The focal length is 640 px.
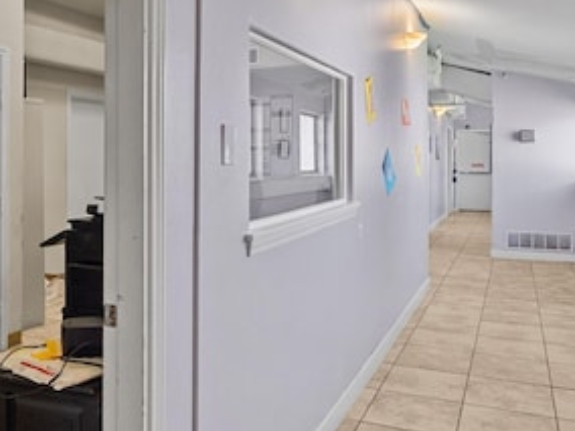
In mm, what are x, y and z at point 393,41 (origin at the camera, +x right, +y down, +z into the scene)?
(745, -1236, 4426)

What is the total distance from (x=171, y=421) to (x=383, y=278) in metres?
2.78

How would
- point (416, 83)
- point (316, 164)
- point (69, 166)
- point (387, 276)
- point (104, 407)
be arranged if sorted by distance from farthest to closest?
1. point (69, 166)
2. point (416, 83)
3. point (387, 276)
4. point (316, 164)
5. point (104, 407)

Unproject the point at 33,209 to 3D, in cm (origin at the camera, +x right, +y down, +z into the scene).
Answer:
(-198, -6, 488)

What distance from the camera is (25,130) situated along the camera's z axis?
4866mm

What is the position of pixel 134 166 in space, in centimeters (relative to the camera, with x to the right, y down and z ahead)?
(-36, -12, 149)

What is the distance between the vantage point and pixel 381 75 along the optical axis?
161 inches

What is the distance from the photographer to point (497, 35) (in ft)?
18.9

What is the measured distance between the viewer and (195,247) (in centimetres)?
171

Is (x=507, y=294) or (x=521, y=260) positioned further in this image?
(x=521, y=260)

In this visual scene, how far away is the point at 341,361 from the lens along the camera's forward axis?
3.28 meters

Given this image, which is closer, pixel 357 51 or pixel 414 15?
pixel 357 51

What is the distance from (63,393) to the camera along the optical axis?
172cm

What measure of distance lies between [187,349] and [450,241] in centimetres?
866

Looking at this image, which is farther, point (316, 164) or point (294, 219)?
point (316, 164)

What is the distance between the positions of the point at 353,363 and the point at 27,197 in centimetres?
282

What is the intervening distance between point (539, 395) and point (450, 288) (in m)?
2.83

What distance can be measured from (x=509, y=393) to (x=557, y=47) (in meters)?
3.47

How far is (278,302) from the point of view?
2.37 metres

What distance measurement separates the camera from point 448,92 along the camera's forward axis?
421 inches

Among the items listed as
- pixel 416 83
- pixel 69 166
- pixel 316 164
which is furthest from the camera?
pixel 69 166

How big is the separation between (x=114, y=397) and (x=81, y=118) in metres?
5.73

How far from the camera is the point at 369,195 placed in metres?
3.81
